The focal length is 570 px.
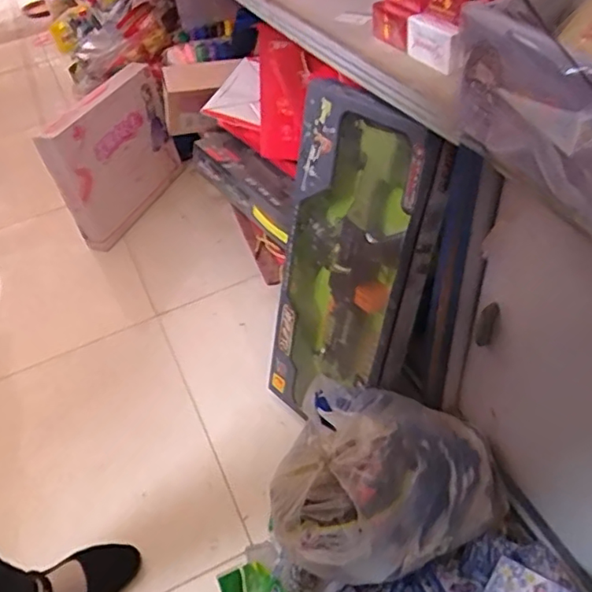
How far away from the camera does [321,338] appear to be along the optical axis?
96.7 cm

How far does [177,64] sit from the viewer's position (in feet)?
4.367

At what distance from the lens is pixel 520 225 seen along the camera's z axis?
58.7 cm

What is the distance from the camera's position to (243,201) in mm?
1064

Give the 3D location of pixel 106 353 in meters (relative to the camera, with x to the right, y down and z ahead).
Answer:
(-0.406, 0.124, 1.229)

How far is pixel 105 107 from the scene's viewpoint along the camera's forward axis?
4.400 feet

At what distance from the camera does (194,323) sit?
4.191 ft

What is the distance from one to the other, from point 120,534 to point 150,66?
1085 millimetres

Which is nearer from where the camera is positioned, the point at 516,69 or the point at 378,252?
the point at 516,69

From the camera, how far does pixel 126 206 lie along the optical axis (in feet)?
4.568

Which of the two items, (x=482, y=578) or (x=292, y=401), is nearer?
(x=482, y=578)

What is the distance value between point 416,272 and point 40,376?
83.1 centimetres

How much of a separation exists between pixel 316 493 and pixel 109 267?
966mm

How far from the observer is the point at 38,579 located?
82.4 centimetres

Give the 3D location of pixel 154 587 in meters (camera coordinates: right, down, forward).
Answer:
(-0.217, 0.447, 0.878)

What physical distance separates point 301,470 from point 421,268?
1.027 ft

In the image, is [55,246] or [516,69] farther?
[55,246]

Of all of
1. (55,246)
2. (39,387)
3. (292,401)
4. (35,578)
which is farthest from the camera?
(55,246)

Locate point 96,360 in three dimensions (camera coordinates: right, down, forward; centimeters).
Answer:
(-42.5, 13.7, 122.0)

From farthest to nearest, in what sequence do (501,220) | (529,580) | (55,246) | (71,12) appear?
(71,12) → (55,246) → (529,580) → (501,220)

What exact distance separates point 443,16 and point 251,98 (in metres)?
0.506

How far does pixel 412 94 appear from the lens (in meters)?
0.654

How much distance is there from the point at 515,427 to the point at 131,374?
76.4 cm
